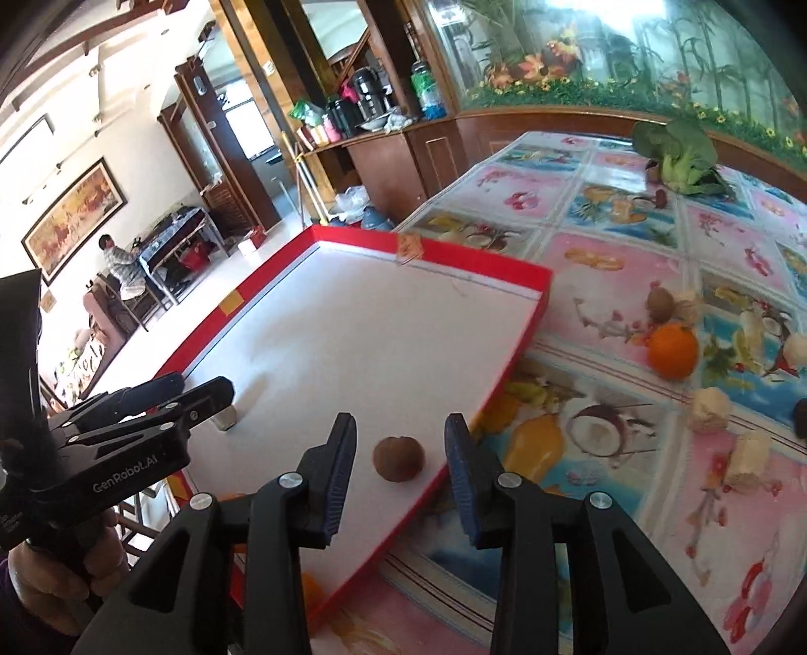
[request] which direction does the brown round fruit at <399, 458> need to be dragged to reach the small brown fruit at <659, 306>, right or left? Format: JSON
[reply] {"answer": "right"}
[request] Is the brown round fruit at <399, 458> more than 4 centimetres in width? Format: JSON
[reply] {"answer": false}
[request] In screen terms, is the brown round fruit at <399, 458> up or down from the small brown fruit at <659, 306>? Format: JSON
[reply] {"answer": "down"}
